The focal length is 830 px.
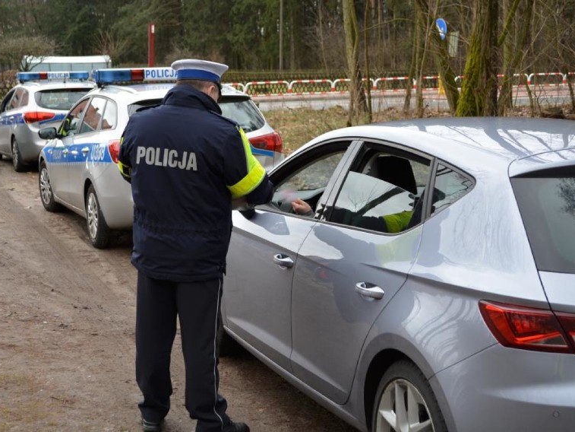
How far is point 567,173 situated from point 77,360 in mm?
3532

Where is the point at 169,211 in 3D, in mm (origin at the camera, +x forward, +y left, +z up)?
(3741, 534, 19)

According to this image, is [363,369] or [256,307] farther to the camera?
[256,307]

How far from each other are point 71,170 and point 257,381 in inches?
195

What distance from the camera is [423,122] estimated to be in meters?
4.10

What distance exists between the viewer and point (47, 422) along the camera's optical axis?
173 inches

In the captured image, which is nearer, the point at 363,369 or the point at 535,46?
the point at 363,369

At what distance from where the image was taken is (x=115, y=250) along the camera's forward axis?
28.7 feet

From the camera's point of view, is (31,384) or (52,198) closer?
(31,384)

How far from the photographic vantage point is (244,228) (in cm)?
472

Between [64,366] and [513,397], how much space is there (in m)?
3.33

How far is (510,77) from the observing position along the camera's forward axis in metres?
10.2

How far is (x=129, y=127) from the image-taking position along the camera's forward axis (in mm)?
3936

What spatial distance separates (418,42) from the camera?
13.5 meters

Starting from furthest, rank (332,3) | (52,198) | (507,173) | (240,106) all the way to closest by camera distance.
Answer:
(332,3), (52,198), (240,106), (507,173)

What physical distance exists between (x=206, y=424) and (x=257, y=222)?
1202 millimetres

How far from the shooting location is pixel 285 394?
495 centimetres

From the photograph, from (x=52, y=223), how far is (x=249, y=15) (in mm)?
57244

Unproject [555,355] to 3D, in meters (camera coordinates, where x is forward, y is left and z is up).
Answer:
(2.66, -0.87, -0.45)

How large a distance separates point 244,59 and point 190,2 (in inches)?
242

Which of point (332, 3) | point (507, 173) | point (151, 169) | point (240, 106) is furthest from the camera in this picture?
point (332, 3)

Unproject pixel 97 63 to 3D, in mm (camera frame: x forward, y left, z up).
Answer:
(46134, 10535, 8451)

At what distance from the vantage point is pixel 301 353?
4.08 m
